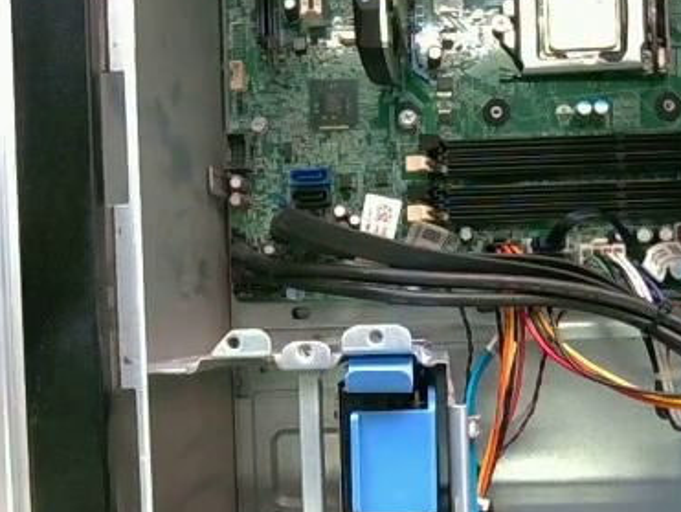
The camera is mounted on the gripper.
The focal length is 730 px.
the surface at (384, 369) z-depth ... 17.4 cm.
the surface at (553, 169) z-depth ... 31.1 cm.
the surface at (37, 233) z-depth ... 17.6 cm.
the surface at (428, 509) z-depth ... 17.5 cm.
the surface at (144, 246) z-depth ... 18.3 cm.
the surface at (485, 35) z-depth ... 32.6 cm.
